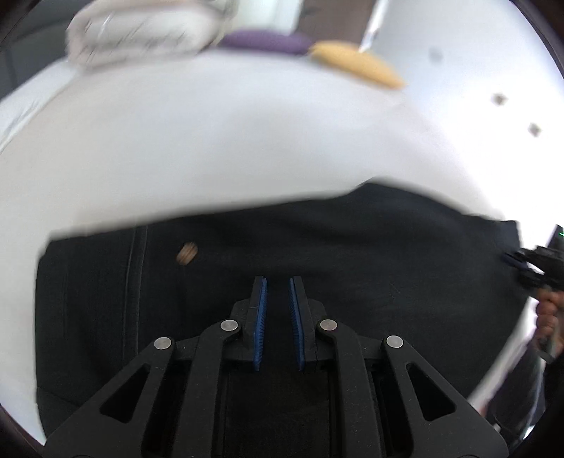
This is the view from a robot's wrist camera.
Which has the lower depth value, the surface at (x=203, y=64) or the surface at (x=165, y=79)?
Answer:
the surface at (x=165, y=79)
What's the depth of the surface at (x=218, y=127) in this frame?
Answer:
approx. 12.4 in
The surface at (x=303, y=313) and the surface at (x=108, y=289): how much farther off is the second one?
Answer:
approx. 2.5 in
Where along the depth axis is the surface at (x=303, y=304), counting from the camera?
Answer:
approx. 3.5 in
how far between the surface at (x=203, y=64) and the surface at (x=303, y=304)
Answer:
approx. 29.7 in
Let me check the distance from the surface at (x=303, y=313) to the surface at (x=165, y=79).
Answer:
approx. 25.0 in
Please report the distance between the lens and the surface at (x=245, y=334).
Answer:
approx. 2.8 in
Length of the straight line joining the surface at (x=245, y=334) and the surface at (x=218, y=127)?
Answer:
approx. 12.9 in
